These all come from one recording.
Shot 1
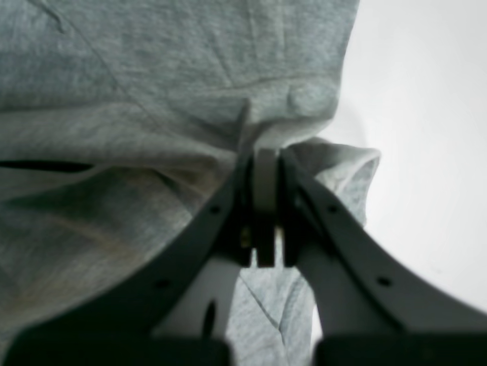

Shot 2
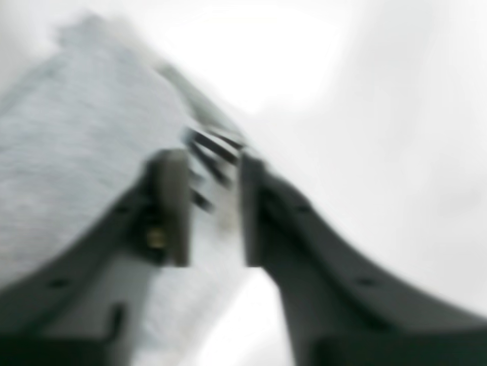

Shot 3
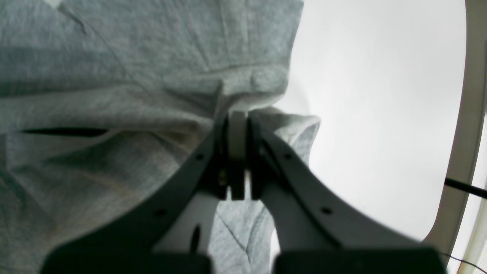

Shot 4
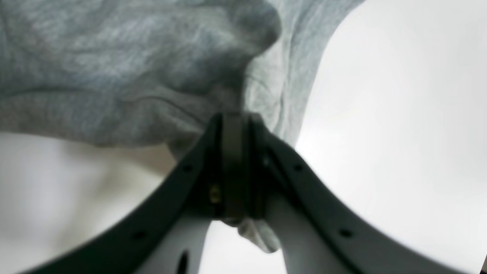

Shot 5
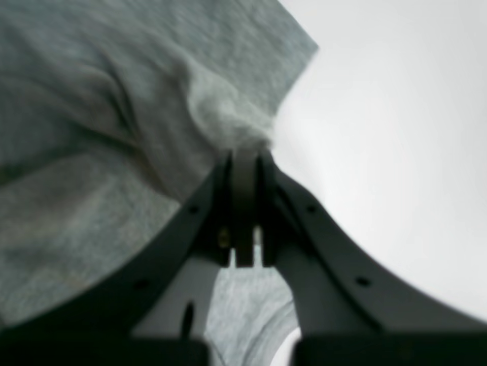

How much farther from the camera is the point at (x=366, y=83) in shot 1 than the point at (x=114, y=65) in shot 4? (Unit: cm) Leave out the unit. 7.2
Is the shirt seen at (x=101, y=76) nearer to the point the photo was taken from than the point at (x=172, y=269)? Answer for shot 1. No
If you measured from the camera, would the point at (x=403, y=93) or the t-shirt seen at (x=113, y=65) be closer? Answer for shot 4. t-shirt seen at (x=113, y=65)
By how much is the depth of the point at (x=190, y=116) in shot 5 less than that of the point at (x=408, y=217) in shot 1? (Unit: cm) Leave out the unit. 8.9
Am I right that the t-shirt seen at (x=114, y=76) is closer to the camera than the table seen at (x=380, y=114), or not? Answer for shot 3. Yes
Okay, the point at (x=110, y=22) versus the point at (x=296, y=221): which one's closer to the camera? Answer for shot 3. point at (x=296, y=221)
